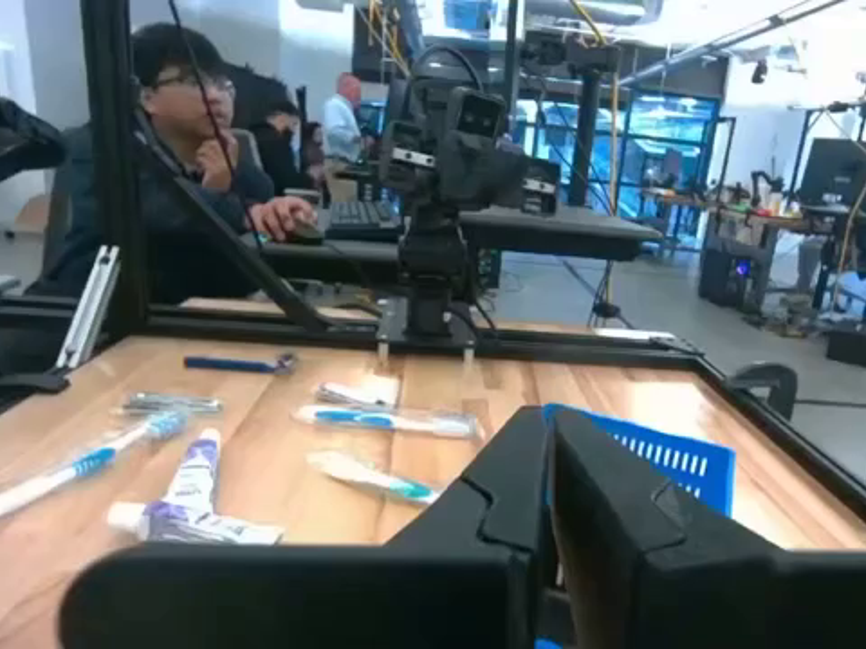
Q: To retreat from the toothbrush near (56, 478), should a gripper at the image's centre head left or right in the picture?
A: Right
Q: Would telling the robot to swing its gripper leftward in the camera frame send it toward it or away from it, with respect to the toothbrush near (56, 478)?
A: Toward it
